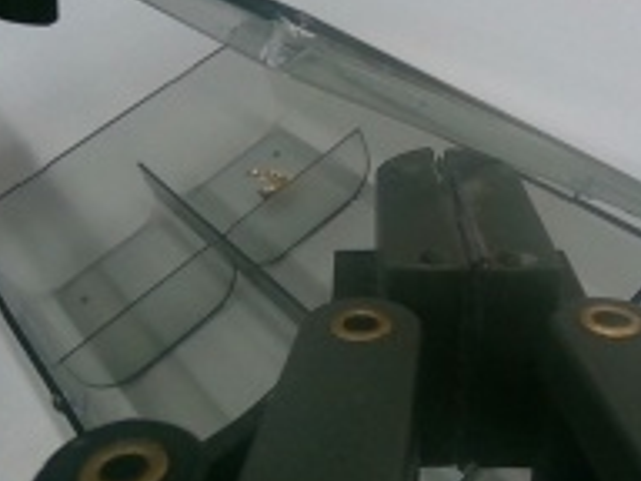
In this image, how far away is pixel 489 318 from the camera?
77 mm

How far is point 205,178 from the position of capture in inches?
11.49

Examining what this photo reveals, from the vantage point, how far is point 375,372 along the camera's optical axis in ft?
0.212

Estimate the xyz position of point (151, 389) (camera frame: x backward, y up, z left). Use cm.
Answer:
(-23.1, -4.6, 5.1)

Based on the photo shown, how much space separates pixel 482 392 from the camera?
0.080 metres

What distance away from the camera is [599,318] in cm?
7.1

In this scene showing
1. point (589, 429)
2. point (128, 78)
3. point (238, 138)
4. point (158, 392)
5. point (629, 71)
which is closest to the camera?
point (589, 429)

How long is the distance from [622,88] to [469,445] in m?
0.213

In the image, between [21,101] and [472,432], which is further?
[21,101]

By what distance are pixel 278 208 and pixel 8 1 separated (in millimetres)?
98

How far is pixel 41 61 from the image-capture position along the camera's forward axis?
0.404 metres

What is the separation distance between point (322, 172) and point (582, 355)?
182 mm

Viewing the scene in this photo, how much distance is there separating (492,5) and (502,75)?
0.172ft

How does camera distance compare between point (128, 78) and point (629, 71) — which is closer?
point (629, 71)

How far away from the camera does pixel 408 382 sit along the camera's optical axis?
0.063 meters

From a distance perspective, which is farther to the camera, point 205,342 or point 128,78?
point 128,78

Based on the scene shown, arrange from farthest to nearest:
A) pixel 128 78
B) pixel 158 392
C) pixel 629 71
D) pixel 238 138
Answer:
1. pixel 128 78
2. pixel 238 138
3. pixel 629 71
4. pixel 158 392

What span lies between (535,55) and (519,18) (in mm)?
28

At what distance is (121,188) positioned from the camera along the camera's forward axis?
271 millimetres

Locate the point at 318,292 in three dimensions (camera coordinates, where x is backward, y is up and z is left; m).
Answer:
(-0.236, -0.016, 0.000)

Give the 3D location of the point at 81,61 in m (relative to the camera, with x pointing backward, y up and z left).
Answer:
(-0.391, 0.094, 0.124)

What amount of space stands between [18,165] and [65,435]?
0.512 ft

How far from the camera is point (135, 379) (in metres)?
0.235
